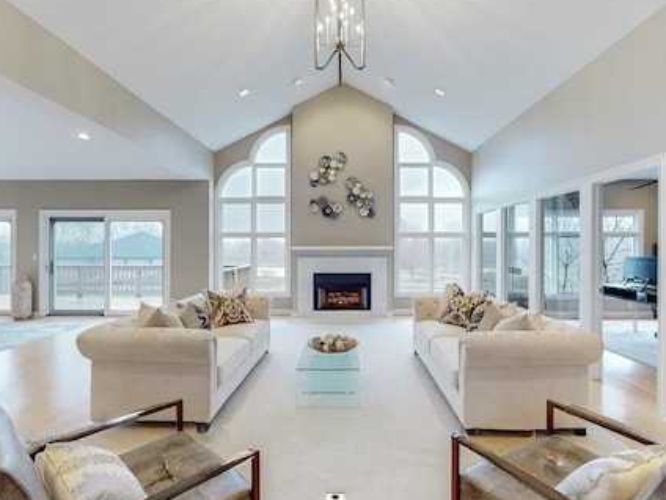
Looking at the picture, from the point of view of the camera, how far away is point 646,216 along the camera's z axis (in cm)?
733

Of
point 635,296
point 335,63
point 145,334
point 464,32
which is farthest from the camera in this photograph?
point 335,63

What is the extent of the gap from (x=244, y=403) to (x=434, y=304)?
2.53 metres

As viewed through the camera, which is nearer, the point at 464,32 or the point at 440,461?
the point at 440,461

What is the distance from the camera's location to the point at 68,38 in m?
3.70

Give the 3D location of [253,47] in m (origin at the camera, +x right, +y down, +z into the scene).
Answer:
(-0.92, -2.37, 5.11)

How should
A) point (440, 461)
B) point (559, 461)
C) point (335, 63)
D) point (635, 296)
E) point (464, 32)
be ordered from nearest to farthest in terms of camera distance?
point (559, 461) → point (440, 461) → point (464, 32) → point (635, 296) → point (335, 63)

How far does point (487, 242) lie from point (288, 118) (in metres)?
4.37

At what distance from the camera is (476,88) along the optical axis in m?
5.73

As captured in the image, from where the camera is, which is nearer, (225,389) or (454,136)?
(225,389)

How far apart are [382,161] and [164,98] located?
4078 millimetres

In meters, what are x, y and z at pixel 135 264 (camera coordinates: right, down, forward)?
(-3.71, 0.28, 8.31)

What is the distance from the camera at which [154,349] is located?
322cm

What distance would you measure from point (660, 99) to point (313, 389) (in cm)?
369

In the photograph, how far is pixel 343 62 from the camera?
6.75 metres

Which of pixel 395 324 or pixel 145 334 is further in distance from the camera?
pixel 395 324

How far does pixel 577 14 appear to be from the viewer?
3680 mm

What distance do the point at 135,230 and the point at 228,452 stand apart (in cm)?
638

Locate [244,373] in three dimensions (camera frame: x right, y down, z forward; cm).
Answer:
(-83, 116, 413)

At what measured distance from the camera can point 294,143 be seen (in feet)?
26.8

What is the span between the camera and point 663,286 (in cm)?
338

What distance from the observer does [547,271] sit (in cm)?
544

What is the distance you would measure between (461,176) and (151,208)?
19.4ft
